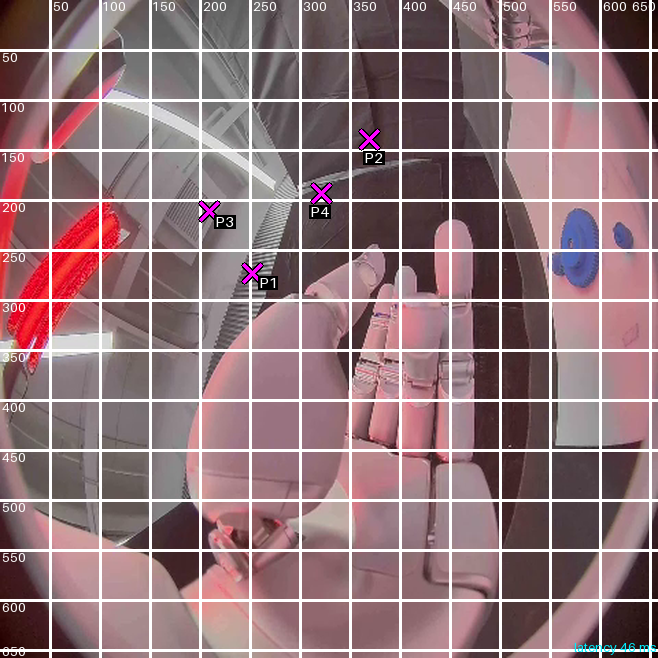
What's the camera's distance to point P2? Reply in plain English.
Around 82 centimetres.

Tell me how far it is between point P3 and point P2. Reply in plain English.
Around 156 centimetres.

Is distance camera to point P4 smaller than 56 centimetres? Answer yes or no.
No

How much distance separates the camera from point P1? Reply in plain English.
129 centimetres or so.

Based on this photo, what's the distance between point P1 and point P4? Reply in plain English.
Roughly 67 centimetres in a straight line.

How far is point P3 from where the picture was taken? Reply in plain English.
The depth is 146 centimetres.

